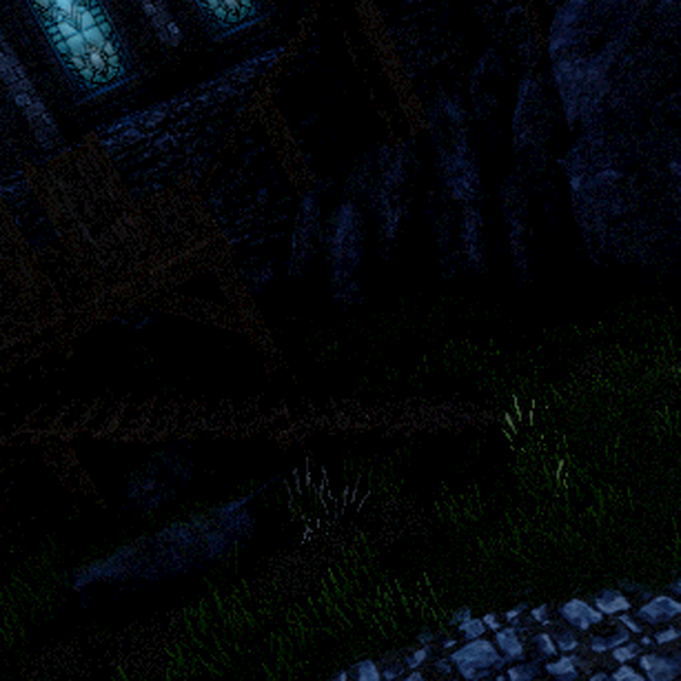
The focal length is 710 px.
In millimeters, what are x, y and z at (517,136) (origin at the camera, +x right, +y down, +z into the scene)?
(3619, -4163, 13951)

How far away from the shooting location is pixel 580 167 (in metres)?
13.1

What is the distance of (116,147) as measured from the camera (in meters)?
14.1

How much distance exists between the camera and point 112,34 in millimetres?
14388

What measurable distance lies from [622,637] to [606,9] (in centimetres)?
1000

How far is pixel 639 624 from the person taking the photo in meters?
6.55

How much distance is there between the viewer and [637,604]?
22.3 ft

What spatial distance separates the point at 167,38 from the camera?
14.1 metres

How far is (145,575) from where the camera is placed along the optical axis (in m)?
9.32

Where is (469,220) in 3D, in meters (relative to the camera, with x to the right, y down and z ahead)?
(2.66, -2.49, 14.25)

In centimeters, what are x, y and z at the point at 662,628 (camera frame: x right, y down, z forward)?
(293, 259, 642)

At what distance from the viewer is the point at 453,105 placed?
1439 centimetres

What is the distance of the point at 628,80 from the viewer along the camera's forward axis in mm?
11924
